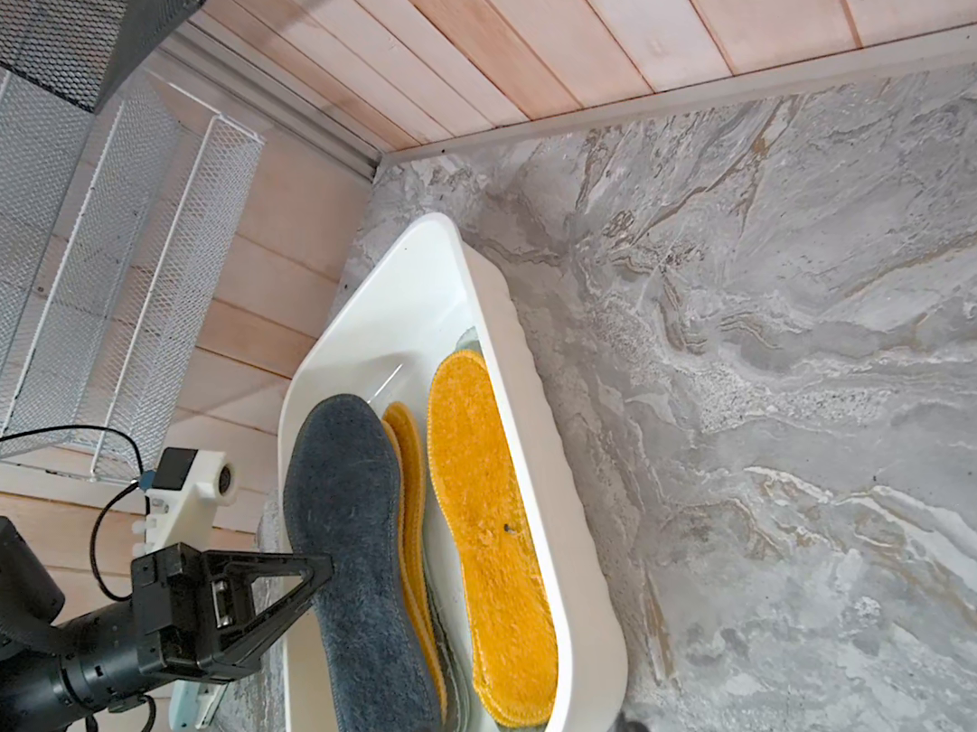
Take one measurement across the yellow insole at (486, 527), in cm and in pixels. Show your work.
Actual span: about 23.3 cm
Opposite edges: (451, 355), (528, 726)
Apparent span = sqrt((528 - 451)^2 + (726 - 355)^2) = 379 px
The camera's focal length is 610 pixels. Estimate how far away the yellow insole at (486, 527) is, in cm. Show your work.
Distance = focal length * actual span / apparent span = 610 * 23.3 / 379 = 37.5 cm
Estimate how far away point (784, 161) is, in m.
0.327
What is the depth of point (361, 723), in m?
0.381
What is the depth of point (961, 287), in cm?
25.4
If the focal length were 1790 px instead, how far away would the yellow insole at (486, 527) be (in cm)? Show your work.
Distance = focal length * actual span / apparent span = 1790 * 23.3 / 379 = 110.0 cm
